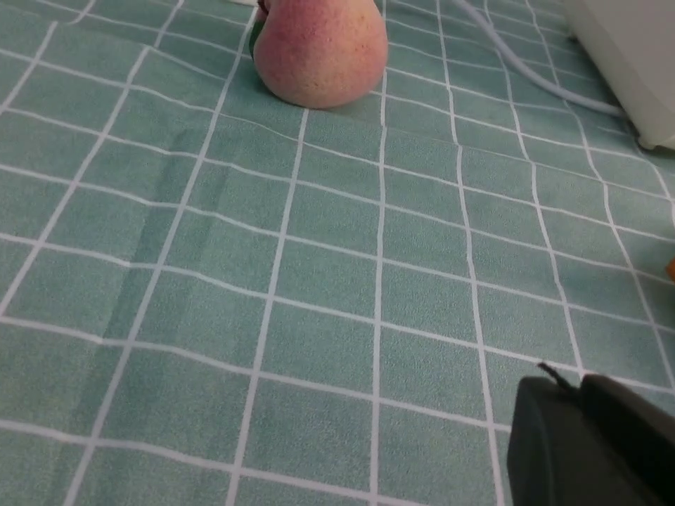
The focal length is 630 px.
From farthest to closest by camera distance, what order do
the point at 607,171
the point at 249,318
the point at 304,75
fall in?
1. the point at 607,171
2. the point at 304,75
3. the point at 249,318

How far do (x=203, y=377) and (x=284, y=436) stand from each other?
0.035 metres

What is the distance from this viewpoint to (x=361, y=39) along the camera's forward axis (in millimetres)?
332

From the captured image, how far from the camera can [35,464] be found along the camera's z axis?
0.185 m

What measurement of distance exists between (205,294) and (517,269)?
0.556ft

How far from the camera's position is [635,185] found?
42.2 cm

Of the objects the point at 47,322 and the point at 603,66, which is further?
the point at 603,66

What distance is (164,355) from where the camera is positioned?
226 mm

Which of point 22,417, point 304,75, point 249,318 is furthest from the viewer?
point 304,75

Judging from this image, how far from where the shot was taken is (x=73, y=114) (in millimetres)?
299

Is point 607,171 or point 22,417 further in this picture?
point 607,171

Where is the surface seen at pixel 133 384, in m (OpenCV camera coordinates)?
(-0.069, 0.045, 0.214)

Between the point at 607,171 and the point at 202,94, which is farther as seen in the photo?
the point at 607,171

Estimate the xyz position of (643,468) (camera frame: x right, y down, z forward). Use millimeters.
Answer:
(43, 30, 90)

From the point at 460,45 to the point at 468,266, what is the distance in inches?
10.03

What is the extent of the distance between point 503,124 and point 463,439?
0.857 feet

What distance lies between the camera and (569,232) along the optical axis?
0.370m

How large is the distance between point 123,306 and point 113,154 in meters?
0.089

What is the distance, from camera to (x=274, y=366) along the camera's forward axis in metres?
0.240

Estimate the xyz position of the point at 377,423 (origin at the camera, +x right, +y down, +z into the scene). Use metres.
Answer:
(0.015, 0.064, 0.239)

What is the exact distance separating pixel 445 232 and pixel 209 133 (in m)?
0.133

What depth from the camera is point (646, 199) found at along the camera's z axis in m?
0.413

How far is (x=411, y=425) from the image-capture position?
24.3 cm
